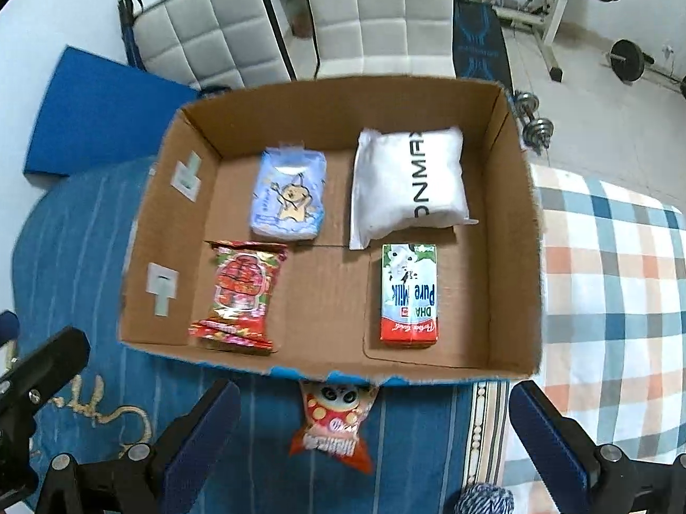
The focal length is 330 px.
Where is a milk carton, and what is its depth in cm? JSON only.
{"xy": [409, 296], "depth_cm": 27.4}
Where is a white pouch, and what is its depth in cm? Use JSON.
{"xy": [410, 180], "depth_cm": 26.7}
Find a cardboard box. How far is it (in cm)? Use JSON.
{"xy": [513, 228], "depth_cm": 24.5}
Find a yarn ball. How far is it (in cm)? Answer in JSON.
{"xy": [484, 509], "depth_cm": 22.2}
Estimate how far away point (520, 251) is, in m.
0.230
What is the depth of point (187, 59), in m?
0.579
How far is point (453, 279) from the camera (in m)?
0.308
